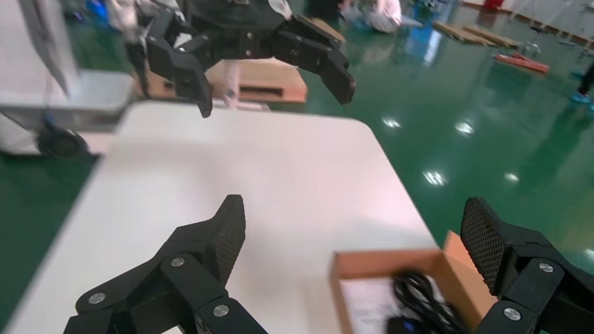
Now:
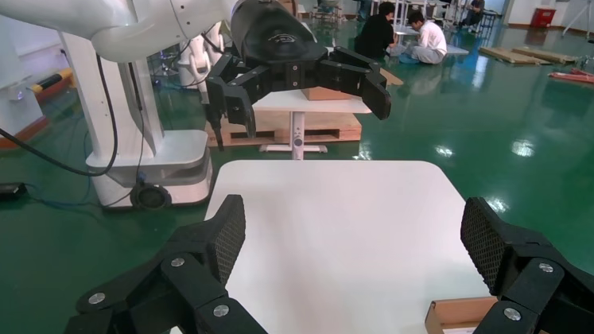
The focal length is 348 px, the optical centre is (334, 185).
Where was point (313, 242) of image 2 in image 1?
[224, 193]
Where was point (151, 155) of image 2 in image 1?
[62, 97]
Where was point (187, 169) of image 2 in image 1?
[107, 116]
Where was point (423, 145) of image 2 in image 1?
[371, 114]
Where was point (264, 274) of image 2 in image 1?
[164, 223]
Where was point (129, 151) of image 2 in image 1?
[32, 89]
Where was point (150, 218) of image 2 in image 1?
[63, 168]
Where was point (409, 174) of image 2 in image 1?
[337, 131]
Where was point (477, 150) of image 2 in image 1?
[419, 122]
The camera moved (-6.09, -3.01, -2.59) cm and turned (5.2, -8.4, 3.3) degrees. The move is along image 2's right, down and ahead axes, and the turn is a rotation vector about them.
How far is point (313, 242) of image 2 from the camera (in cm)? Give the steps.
Same point in image 1: (224, 193)
Lens distortion: small
Corrected for the turn = (224, 193) rotated by (-5.2, 8.4, -3.3) degrees = (279, 229)
Shift in x = 279 - 313 = -34 px
Pixels from centre = 279 - 334 = -55 px
Depth = (focal length × move right - pixels from centre × move ahead) / shift = (348 × (-6.09) - (-55) × (-2.59)) / (-34) = (-2119.32 - 142.45) / (-34) = -2261.77 / (-34) = 66.5 cm
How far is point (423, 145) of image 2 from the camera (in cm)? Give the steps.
Same point in image 1: (371, 114)
Lens distortion: small
Corrected for the turn = (371, 114) rotated by (-5.2, 8.4, -3.3) degrees = (420, 142)
Shift in x = 420 - 423 = -3 px, too small to triangulate
Estimated depth ≈ 268.9 cm
